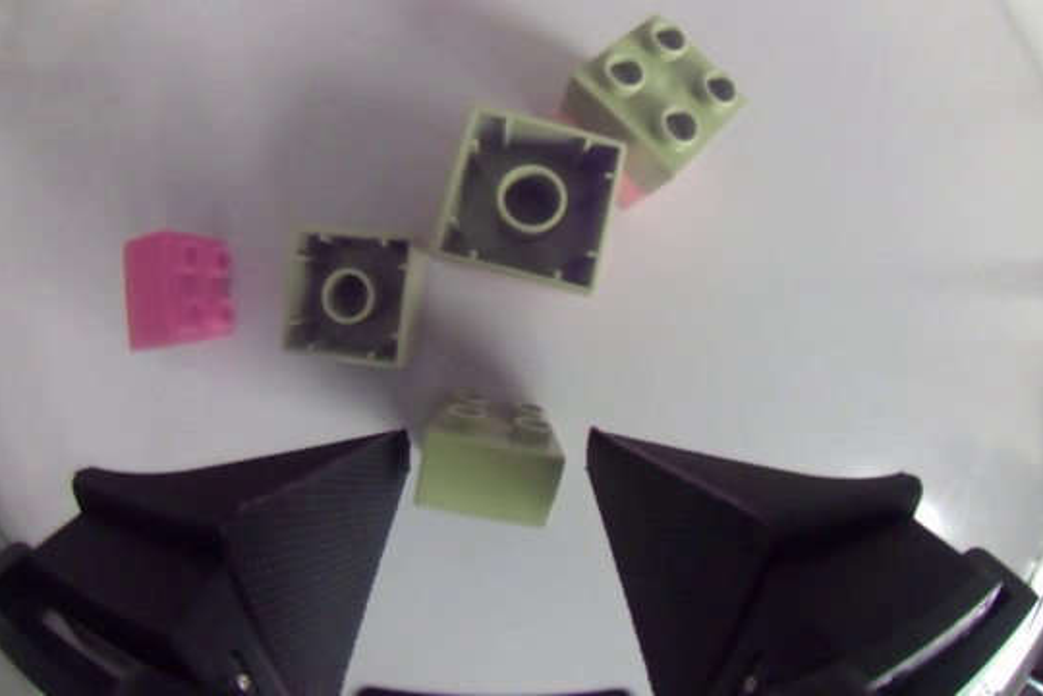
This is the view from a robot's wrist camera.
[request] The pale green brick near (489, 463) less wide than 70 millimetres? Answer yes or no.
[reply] Yes
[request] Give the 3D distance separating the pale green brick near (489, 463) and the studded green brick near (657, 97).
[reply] 88 millimetres
